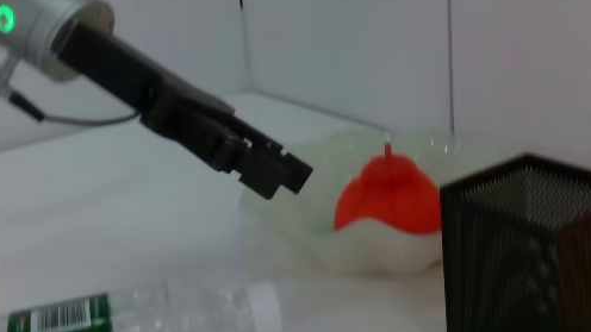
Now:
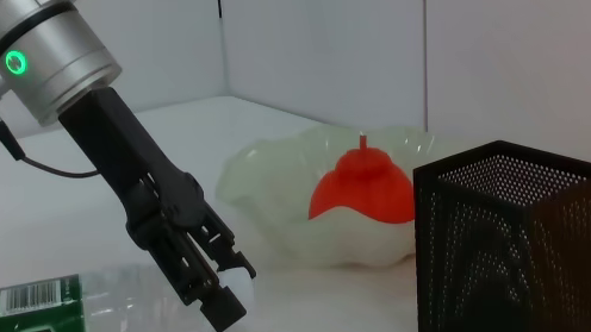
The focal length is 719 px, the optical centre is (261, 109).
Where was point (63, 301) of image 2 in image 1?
[93, 322]
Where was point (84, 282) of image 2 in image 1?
[112, 301]
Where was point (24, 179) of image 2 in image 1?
[52, 184]
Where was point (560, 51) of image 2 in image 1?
[588, 50]
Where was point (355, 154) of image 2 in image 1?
[380, 161]
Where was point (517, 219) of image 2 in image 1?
[547, 239]
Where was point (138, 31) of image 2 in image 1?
[161, 31]
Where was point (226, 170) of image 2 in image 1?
hidden
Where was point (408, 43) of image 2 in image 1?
[432, 41]
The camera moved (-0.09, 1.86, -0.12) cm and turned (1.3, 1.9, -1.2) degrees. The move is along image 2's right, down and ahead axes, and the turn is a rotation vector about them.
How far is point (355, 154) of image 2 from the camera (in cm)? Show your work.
Match in image 1: (380, 161)
Lens distortion: small
With the camera's turn undone = (380, 161) rotated by (-1.3, -1.9, 1.2) degrees = (355, 179)
Parallax in y = 179 - 154 = 25 px
Pixels from centre = 179 - 109 = 70 px
Depth = (focal length × move down - pixels from centre × move ahead) / parallax = (719 × 1.86 - 70 × (-0.12)) / 25 = (1337.34 - (-8.4)) / 25 = 1345.74 / 25 = 53.8 cm
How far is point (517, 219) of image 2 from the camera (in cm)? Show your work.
Match in image 1: (547, 239)
Lens distortion: small
With the camera's turn undone = (547, 239) rotated by (-1.3, -1.9, 1.2) degrees = (518, 260)
Parallax in y = 260 - 219 = 41 px
Pixels from centre = 260 - 109 = 151 px
Depth = (focal length × move down - pixels from centre × move ahead) / parallax = (719 × 1.86 - 151 × (-0.12)) / 41 = (1337.34 - (-18.12)) / 41 = 1355.46 / 41 = 33.1 cm
